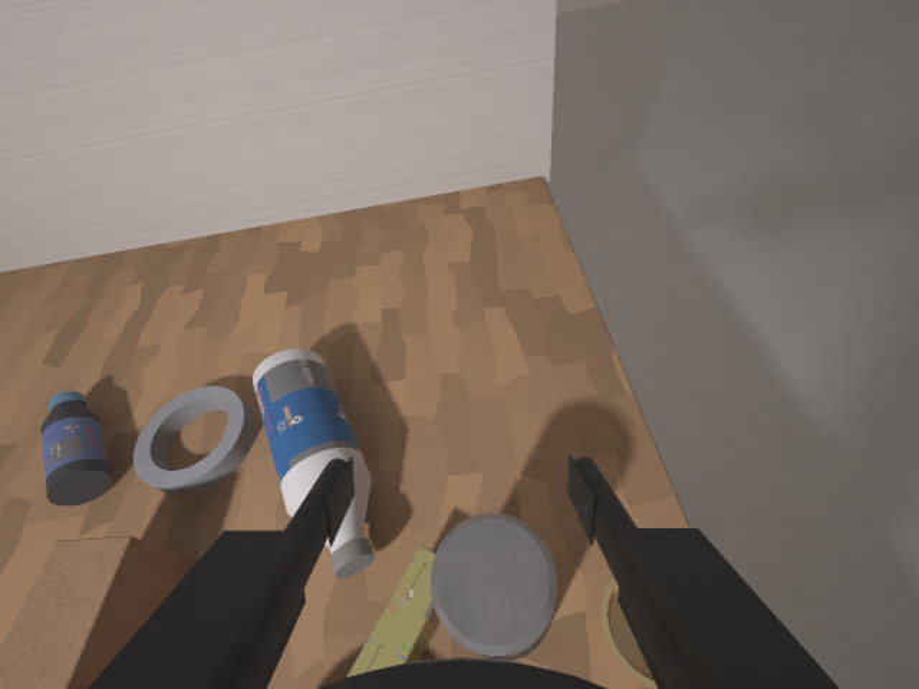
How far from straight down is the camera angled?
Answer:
Roughly 38°
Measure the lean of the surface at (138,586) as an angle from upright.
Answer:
Roughly 0°
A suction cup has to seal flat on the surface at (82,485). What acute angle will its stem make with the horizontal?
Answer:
Roughly 0°
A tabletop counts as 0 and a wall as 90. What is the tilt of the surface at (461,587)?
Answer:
Roughly 0°
